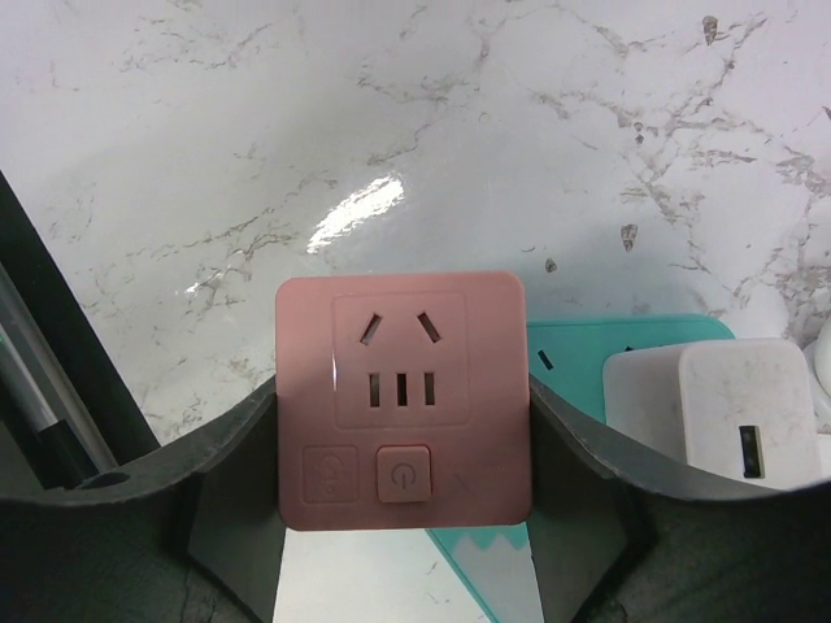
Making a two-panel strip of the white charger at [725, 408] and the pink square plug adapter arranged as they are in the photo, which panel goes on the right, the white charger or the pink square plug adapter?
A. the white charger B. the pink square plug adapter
A

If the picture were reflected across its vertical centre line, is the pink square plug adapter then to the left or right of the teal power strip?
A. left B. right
B

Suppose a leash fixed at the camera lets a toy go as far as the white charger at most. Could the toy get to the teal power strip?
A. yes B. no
B

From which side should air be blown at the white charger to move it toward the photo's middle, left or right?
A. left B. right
B

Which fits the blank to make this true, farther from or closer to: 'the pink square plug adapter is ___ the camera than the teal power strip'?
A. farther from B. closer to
B

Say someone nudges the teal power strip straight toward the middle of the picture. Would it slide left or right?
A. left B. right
A

